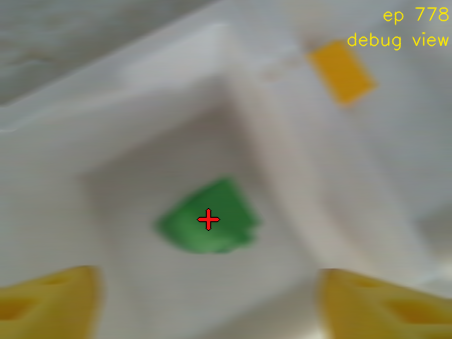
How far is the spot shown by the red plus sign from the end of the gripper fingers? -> approx 54 mm
